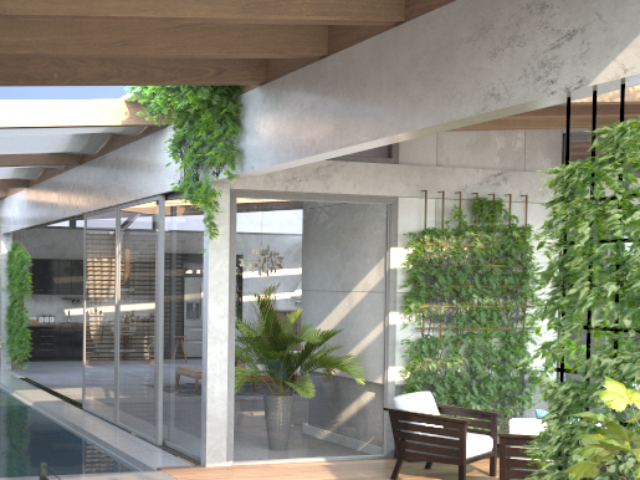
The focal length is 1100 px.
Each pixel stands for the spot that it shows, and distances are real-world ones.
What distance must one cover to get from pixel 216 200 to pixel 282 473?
259cm

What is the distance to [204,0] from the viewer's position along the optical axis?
661 cm

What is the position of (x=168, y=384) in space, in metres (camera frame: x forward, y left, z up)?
(11.78, 1.64, -1.56)

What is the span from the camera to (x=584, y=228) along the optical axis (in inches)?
214

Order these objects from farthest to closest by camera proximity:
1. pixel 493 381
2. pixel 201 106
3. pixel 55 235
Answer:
pixel 55 235 > pixel 493 381 > pixel 201 106

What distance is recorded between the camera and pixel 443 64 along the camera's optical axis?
6.70 m

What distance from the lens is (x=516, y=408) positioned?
1165 centimetres

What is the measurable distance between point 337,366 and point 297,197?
173 cm

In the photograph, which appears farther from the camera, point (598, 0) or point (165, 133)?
point (165, 133)

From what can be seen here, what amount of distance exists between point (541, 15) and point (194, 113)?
5.12 metres

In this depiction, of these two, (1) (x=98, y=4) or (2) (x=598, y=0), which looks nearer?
(2) (x=598, y=0)

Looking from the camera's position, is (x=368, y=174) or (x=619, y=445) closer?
(x=619, y=445)

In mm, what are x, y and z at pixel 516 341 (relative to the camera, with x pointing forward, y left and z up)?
(11689, -2041, -1065)

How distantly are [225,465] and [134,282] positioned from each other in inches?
124

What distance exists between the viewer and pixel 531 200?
12.0m

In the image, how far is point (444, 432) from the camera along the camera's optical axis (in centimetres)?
969

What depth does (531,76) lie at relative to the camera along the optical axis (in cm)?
590

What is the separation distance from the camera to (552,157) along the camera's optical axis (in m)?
12.1

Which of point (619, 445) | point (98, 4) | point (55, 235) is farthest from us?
point (55, 235)

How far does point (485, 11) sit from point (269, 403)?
5.39 metres

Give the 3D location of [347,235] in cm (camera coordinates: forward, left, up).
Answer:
(1110, -27, 4)

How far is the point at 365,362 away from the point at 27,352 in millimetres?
11411

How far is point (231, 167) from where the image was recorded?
9566mm
